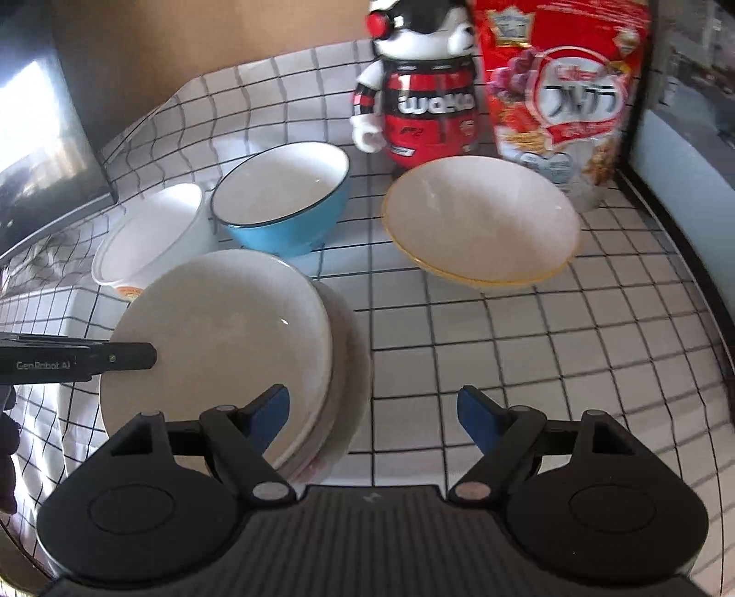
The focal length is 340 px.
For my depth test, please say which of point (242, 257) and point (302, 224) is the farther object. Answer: Point (302, 224).
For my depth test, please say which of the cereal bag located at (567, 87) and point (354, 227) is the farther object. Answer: Point (354, 227).
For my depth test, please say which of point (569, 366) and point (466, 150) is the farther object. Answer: Point (466, 150).
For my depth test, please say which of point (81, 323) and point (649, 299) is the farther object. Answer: Point (81, 323).
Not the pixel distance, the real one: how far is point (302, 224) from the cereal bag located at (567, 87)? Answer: 27.8 cm.
